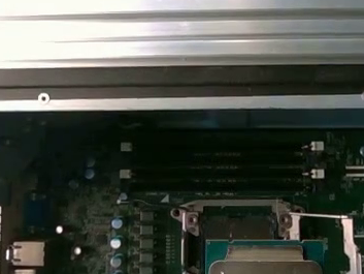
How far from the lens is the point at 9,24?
0.38m

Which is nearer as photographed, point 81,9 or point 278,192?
point 278,192

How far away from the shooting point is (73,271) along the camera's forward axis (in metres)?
0.33

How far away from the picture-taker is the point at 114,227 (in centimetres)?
32.3

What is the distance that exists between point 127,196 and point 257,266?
19.1cm

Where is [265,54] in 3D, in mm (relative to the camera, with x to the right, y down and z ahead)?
(70, -69, 338)

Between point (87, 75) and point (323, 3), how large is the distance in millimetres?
238

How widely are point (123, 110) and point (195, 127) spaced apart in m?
0.15

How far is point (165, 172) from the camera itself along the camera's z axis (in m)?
0.32

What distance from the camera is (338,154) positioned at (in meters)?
0.30

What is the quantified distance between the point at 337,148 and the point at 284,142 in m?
0.04

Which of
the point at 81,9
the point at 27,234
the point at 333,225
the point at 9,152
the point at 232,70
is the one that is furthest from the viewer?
the point at 81,9

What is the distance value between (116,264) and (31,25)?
21.8 cm

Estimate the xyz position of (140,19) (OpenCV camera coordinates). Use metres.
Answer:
(-0.035, -0.101, 0.357)

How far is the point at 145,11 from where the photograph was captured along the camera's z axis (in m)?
0.36

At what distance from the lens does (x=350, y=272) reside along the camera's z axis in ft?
0.79

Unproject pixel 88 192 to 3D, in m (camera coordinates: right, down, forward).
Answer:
(-0.073, 0.043, 0.331)

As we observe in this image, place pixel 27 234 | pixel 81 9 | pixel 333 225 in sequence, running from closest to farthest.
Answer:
pixel 333 225 → pixel 27 234 → pixel 81 9

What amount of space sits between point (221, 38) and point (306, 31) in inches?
2.86

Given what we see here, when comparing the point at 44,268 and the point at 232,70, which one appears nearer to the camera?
the point at 232,70

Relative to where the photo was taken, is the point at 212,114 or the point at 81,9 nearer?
the point at 212,114

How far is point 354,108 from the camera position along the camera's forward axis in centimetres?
16.5

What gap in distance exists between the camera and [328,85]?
0.539 feet
